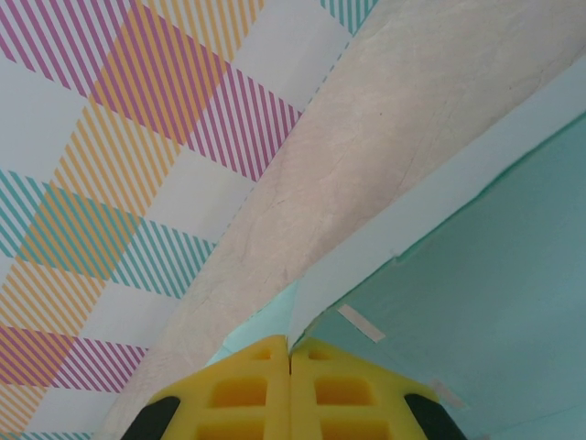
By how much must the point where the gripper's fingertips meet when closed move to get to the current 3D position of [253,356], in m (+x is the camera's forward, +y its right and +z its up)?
(-0.013, -0.009, 0.005)

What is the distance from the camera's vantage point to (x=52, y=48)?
10.70 inches

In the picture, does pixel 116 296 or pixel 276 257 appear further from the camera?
pixel 116 296

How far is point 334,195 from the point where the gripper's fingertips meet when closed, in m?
0.190

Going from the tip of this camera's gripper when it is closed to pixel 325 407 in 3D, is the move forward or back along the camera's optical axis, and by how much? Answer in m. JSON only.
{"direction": "back", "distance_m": 0.033}

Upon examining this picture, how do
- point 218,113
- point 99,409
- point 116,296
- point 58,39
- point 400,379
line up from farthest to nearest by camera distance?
point 99,409 → point 116,296 → point 218,113 → point 58,39 → point 400,379

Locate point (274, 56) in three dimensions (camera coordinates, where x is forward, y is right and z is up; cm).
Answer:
(33.1, -1.3, 15.2)

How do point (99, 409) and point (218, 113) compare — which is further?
point (99, 409)

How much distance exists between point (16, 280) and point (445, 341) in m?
0.403

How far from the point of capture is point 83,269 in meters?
0.374

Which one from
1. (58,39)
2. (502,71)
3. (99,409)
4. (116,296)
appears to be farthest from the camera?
(99,409)

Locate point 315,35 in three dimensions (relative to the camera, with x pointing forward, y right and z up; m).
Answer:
(0.334, 0.026, 0.174)

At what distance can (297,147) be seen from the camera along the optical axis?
335mm

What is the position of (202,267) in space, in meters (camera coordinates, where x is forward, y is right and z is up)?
(0.403, -0.095, -0.052)

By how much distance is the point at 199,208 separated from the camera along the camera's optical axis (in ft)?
1.263

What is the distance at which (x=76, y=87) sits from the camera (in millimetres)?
290

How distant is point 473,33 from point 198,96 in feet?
0.734

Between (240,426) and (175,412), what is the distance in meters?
0.011

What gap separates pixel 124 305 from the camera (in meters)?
0.414

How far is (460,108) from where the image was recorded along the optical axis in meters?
0.212

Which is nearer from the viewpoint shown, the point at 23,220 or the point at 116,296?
the point at 23,220

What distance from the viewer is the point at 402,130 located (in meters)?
0.242

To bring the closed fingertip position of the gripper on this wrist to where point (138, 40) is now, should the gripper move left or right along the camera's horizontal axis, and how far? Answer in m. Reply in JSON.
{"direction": "left", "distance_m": 0.122}

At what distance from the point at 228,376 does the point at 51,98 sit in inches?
12.20

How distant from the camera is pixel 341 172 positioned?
27.5 centimetres

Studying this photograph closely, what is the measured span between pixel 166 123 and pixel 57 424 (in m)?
0.437

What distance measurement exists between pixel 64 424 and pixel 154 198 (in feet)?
1.185
